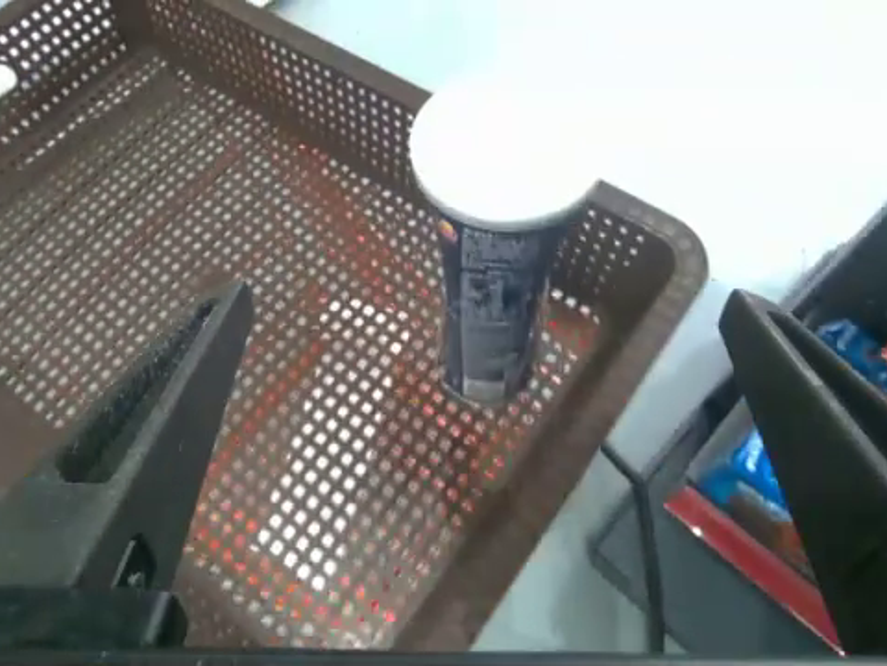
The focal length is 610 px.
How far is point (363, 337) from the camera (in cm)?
40.7
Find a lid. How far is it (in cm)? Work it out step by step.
Position in the image: (505, 174)
Edges: (416, 174), (579, 133)
Apparent size = √((579 - 416)² + (174 - 133)²) = 168 px
Real size ≈ 5.9 cm
Distance from the camera = focal length × real size / apparent size = 610 × 5.9 / 168 = 21.4 cm
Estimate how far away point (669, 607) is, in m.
0.907
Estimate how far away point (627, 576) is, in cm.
93.3
